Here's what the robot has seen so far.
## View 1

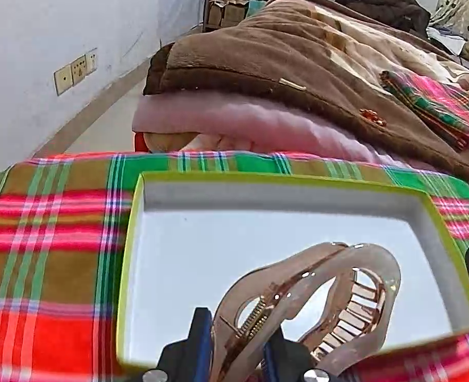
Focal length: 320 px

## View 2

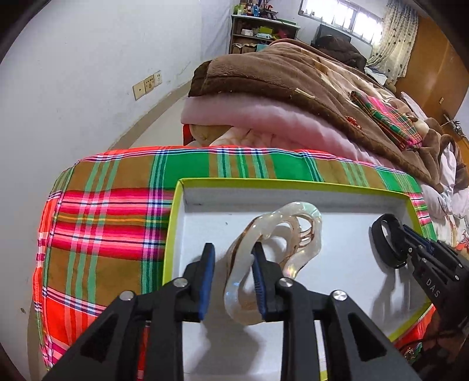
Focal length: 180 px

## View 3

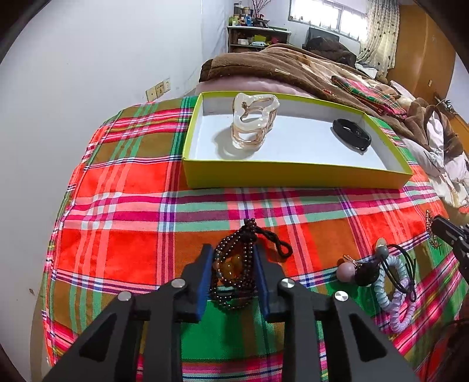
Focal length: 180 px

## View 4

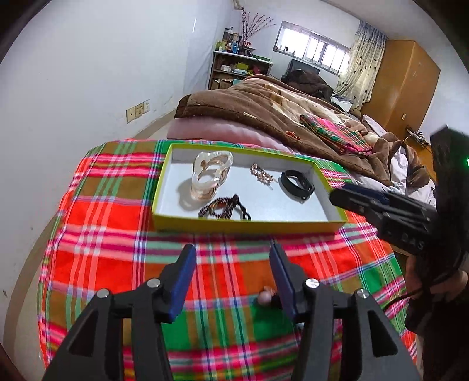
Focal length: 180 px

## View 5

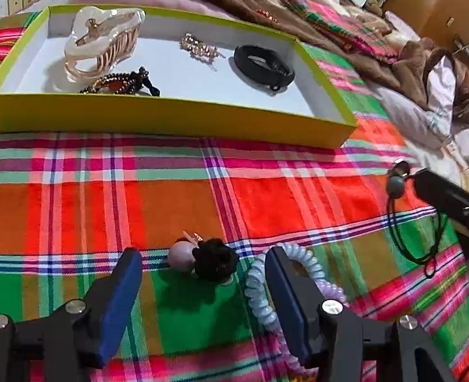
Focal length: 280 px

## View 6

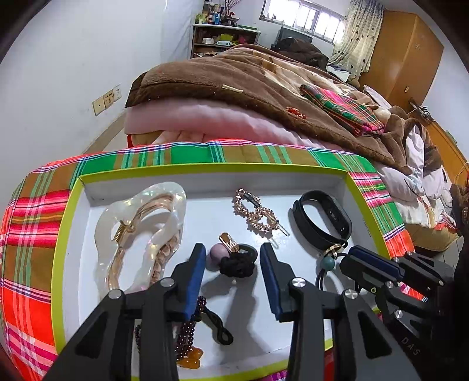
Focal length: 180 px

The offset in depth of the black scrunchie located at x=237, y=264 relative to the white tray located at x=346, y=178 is -7.1cm.
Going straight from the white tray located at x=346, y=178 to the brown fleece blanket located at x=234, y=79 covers 31.2cm.
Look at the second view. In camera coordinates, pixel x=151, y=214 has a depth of 14.4cm.
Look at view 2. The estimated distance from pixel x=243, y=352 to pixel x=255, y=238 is 8.8cm.
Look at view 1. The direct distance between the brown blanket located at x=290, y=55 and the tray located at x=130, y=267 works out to 46.5cm.
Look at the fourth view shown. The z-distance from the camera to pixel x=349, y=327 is 5.3cm.
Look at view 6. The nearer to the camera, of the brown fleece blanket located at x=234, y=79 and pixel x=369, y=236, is pixel x=369, y=236.
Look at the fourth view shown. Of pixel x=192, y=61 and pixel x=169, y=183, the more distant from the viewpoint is pixel x=192, y=61.
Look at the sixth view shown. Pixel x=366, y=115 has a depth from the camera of 58.5cm.
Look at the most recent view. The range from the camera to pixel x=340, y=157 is 25.1cm.
